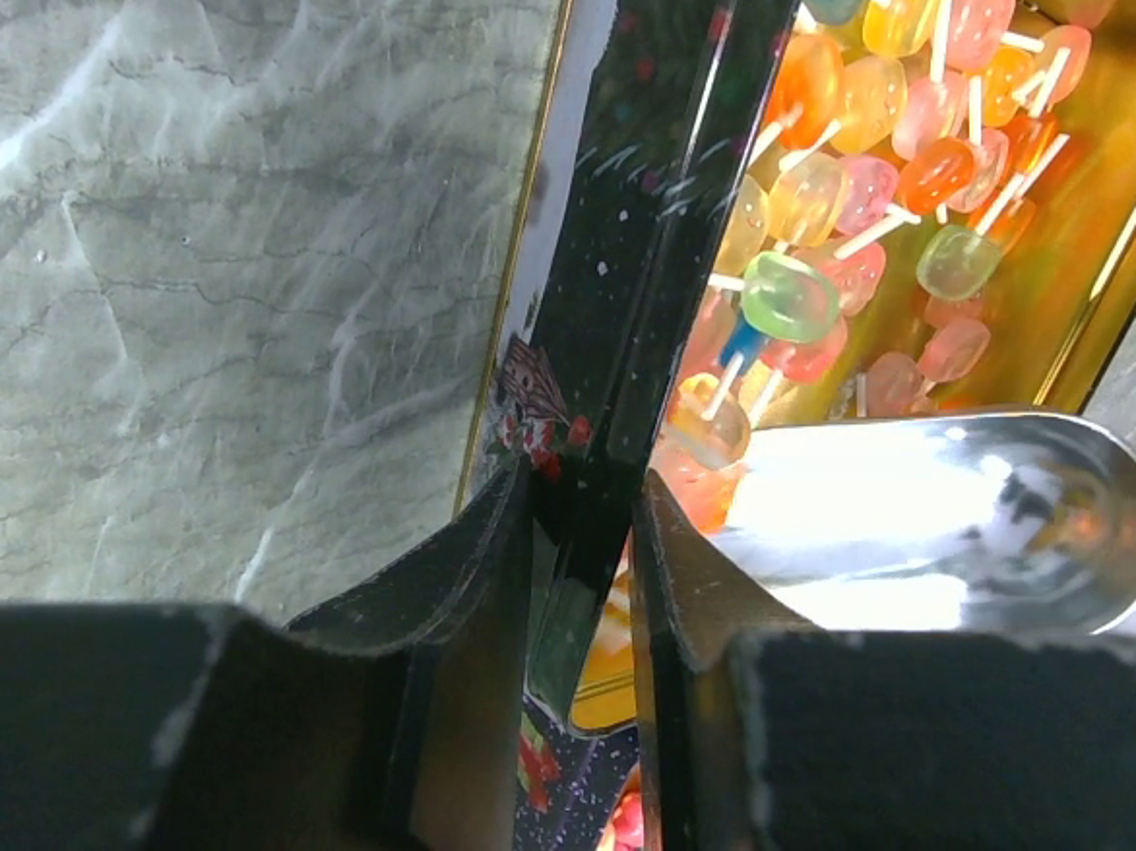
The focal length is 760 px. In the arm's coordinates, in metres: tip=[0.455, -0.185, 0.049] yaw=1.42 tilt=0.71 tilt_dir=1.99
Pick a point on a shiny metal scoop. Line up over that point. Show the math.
Shiny metal scoop: at (993, 520)
Going straight down, the gripper lands at: (506, 407)
Error right in the image ≈ 0.107 m
Error up in the image ≈ -0.038 m
Image right, in the arm's axes = (cos(yaw), sin(yaw)) = (cos(1.42), sin(1.42)) = (0.150, 0.989)
Image up, in the arm's axes = (-sin(yaw), cos(yaw)) = (-0.989, 0.150)
Move = error right · image right + error up · image up = 0.107 · (0.150, 0.989) + (-0.038) · (-0.989, 0.150) = (0.054, 0.100) m
New position = tip + move = (0.455, -0.185) + (0.054, 0.100) = (0.509, -0.085) m
Length of the move = √(0.054² + 0.100²) = 0.114 m
Already lined up (within 0.02 m)? 0.114 ≥ 0.02, so no
